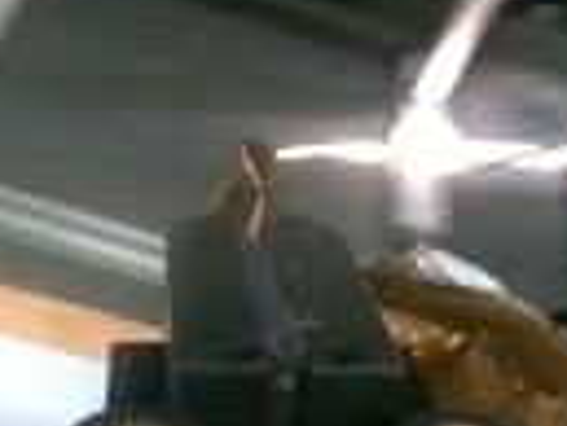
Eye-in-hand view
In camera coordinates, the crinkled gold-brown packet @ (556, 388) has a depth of 0.118 metres.
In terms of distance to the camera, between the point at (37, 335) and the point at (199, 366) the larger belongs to the point at (37, 335).
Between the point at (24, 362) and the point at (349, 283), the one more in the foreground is the point at (349, 283).
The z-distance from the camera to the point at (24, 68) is 1.494 metres.
